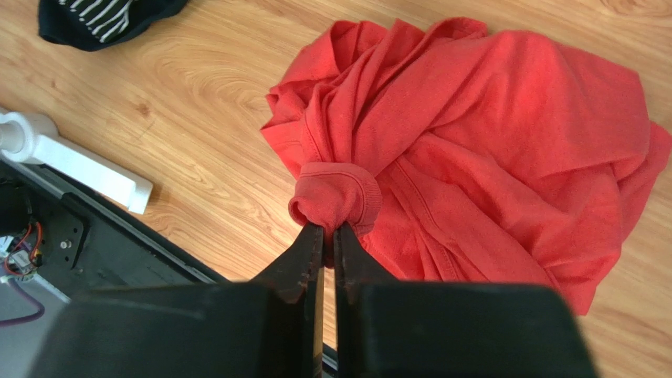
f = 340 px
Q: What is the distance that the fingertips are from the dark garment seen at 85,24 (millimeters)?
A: 362 mm
